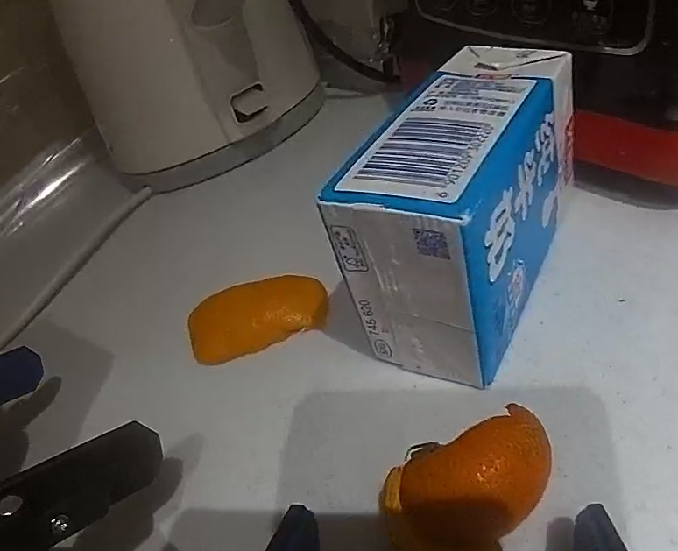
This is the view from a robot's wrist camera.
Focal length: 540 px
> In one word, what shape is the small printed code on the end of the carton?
Square
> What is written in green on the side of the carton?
The large writing is white, not green.
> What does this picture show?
Pieces of orange peel lie on a white surface near a blue and white carton, with a pale appliance that looks like a kettle behind them and dark gripper parts at the edge.
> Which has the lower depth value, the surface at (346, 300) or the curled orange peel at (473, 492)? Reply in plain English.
That's the curled orange peel at (473, 492).
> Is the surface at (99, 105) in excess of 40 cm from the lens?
nope
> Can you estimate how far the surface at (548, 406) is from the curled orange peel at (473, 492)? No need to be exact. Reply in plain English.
Somewhere around 4 cm.
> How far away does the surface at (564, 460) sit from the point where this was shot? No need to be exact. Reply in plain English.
Maybe 13 cm.
